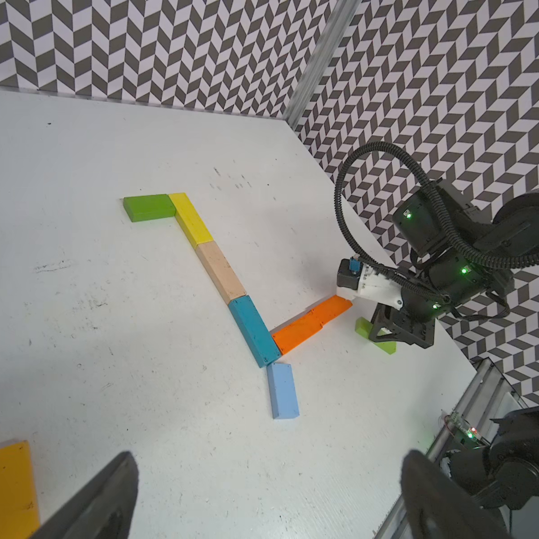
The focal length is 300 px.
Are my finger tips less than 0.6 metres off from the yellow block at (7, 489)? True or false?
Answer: True.
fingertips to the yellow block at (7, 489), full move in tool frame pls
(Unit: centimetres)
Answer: 18.1 to the left / 13.4 down / 7.1 forward
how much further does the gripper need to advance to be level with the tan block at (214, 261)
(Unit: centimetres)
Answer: 32.7
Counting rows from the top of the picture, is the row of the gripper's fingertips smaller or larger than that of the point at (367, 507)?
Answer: Smaller.
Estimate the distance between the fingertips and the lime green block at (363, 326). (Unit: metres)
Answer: 0.424
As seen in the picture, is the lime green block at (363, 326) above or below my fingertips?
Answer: Above.
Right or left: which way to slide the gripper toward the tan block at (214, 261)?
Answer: left
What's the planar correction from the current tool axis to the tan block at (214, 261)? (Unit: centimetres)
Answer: 5.5 to the left / 7.2 down
